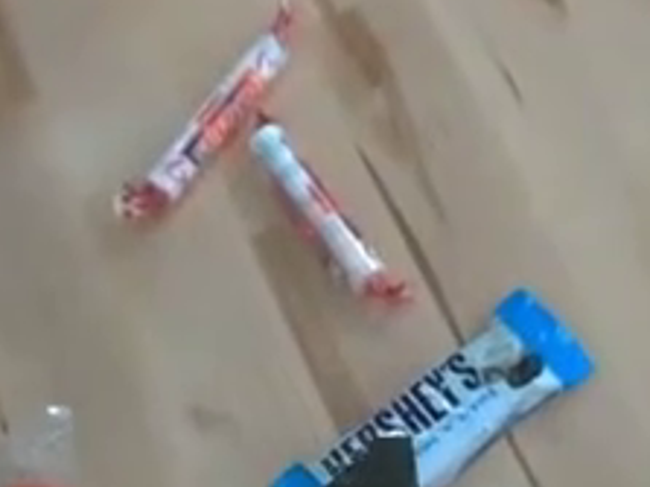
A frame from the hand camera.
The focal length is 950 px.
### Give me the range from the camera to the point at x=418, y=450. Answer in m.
Maybe 0.262 m.

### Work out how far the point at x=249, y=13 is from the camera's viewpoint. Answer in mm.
The point at x=249, y=13 sits about 343 mm away.

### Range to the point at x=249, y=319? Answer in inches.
It's roughly 11.7 in from the lens.

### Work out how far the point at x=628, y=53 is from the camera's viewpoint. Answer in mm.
Estimated at 314 mm.

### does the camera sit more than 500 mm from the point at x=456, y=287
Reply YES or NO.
NO

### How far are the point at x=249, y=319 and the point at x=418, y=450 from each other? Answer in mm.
Roughly 69 mm in a straight line.

